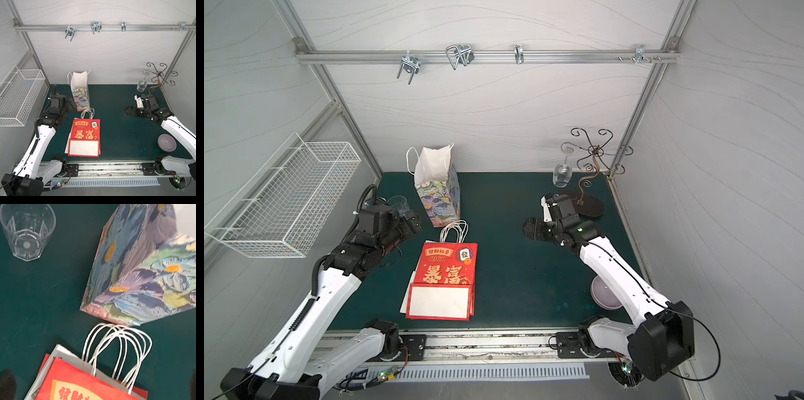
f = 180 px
Estimate how far from the lens the floral bag located at [147, 268] is.
1) 75.6 centimetres
2) 154.8 centimetres
3) 36.9 centimetres
4) 18.0 centimetres
4) 18.0 centimetres
I'd like the distance from the camera to the surface at [46, 230].
1) 18.7 centimetres
2) 30.7 centimetres
3) 50.4 centimetres
2) 30.7 centimetres
how far is it the floral bag located at [147, 268] to the surface at [160, 398]
1) 29.9 centimetres
2) 15.0 centimetres
1) 29.9 centimetres
distance from camera to the surface at [177, 345]?
1) 191.7 centimetres
2) 42.7 centimetres
3) 20.1 centimetres
4) 90.4 centimetres
2) 42.7 centimetres
Distance of the surface at [177, 345] relative to the surface at [20, 321]?
1) 65.8 centimetres
2) 17.8 centimetres
3) 34.3 centimetres
3) 34.3 centimetres
How far is the surface at [20, 321] from me, looking through this camera?
1) 31.7 centimetres
2) 56.4 centimetres
1) 31.7 centimetres
The surface at [160, 398] is how far from the camera?
1) 66.3 centimetres
2) 38.1 centimetres
2) 38.1 centimetres
Is the surface at [14, 281] nearer the camera than the surface at [170, 379], or is it the reverse?
1) the surface at [170, 379]
2) the surface at [14, 281]
2) the surface at [14, 281]
